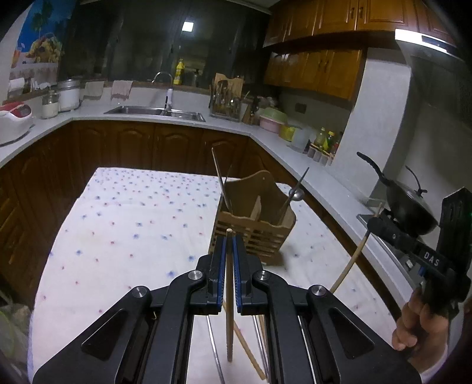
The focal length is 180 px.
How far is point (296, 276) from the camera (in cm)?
36.0
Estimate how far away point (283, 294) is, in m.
0.07
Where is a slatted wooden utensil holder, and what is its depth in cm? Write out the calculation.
Location: (256, 199)
Edge pixels: (217, 207), (295, 222)
Apparent size = sqrt((295 - 217)^2 + (222 - 207)^2) = 79 px
Actual size ≈ 14.4 cm
Depth = focal length * actual size / apparent size = 180 * 14.4 / 79 = 32.8 cm
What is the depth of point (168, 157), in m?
1.29
